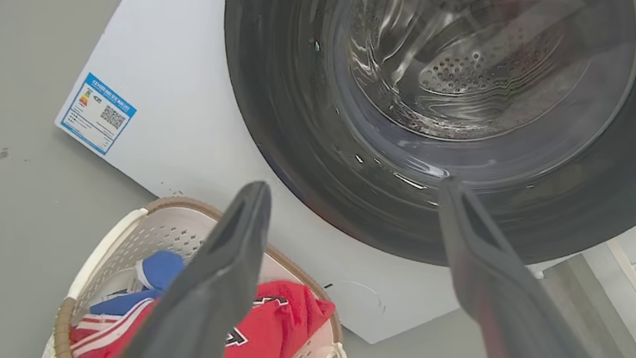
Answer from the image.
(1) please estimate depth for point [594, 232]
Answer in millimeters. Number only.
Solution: 441
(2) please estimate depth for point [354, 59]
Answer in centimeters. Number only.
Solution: 47.0
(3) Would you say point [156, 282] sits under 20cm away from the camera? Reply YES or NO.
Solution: NO
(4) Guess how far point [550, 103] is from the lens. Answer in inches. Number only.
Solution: 17.4
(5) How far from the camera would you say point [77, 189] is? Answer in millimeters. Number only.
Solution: 615
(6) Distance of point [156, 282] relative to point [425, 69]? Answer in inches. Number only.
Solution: 15.8
